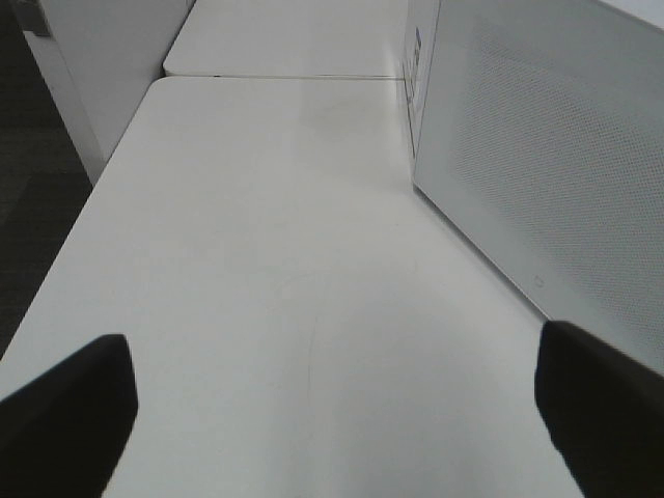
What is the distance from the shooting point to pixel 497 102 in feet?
1.263

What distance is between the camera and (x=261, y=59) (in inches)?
29.30

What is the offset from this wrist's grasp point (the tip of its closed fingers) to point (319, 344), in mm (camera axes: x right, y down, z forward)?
(-9, 65, 298)

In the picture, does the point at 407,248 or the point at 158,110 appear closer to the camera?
the point at 407,248

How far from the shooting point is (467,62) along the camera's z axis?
400 mm

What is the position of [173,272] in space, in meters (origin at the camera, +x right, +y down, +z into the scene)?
(-0.144, 0.042, 0.473)

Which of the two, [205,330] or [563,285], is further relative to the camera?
[205,330]

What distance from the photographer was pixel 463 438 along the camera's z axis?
1.199ft

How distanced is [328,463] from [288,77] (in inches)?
20.29

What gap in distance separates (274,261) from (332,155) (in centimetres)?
16.9

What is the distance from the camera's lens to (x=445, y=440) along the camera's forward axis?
36.4 cm

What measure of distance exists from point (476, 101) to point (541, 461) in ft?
0.874

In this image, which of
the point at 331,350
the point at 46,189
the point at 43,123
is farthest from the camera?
the point at 43,123

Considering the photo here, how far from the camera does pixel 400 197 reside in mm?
540

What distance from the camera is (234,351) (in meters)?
0.416

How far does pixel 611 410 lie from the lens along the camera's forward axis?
9.3cm

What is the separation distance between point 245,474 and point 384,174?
33.3cm

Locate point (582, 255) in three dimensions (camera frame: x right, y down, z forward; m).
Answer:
(0.177, 0.021, 0.362)

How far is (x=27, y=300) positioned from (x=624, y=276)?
1.420 metres

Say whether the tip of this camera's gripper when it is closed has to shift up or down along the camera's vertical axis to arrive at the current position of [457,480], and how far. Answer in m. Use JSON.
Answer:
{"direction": "down", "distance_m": 0.139}

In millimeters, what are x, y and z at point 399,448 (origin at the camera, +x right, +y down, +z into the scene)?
(49, 156, 361)

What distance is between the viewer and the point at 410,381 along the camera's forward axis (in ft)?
1.300

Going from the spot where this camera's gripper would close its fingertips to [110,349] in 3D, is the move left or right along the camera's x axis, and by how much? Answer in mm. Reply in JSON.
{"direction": "left", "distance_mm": 46}

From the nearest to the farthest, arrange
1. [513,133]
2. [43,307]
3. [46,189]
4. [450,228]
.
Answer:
[513,133] → [43,307] → [450,228] → [46,189]

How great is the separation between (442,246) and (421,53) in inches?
7.73

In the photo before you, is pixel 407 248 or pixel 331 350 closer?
pixel 331 350

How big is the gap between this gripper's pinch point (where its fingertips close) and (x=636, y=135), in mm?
260
